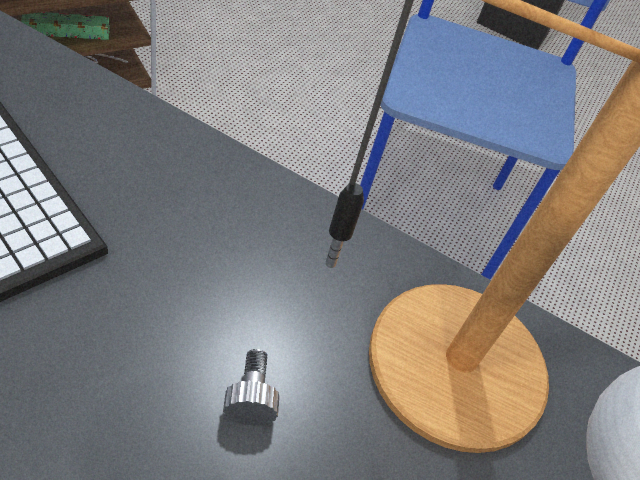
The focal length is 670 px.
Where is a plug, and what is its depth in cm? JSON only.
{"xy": [344, 220], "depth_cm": 35.3}
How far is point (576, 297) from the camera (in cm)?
182.6
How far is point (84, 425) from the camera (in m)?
0.463
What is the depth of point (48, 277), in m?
0.525
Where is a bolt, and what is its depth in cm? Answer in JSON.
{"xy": [252, 394], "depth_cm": 45.9}
